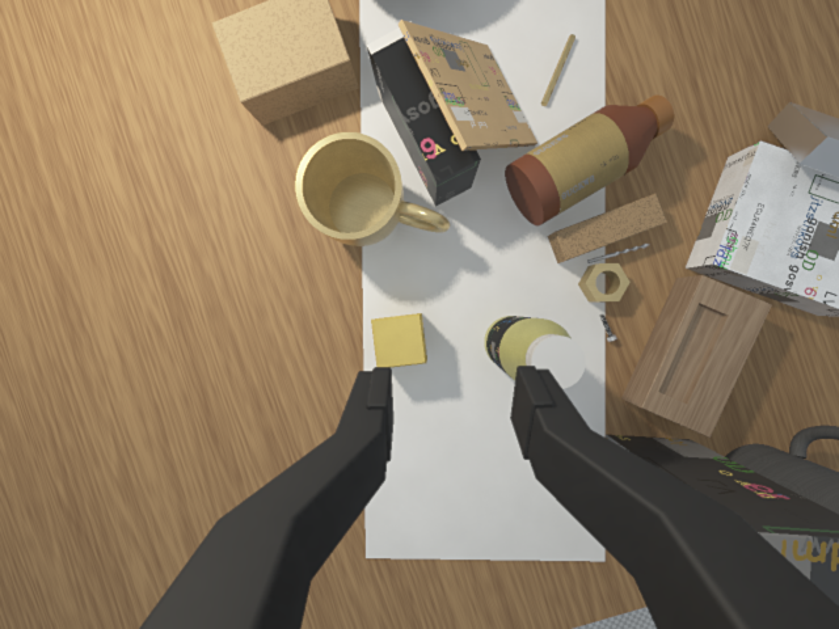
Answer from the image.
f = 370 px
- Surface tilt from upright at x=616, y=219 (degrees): 90
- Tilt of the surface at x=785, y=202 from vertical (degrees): 90
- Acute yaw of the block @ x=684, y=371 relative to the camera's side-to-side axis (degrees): 66
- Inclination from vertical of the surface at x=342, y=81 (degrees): 0
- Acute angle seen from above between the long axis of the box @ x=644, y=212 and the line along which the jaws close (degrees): 20
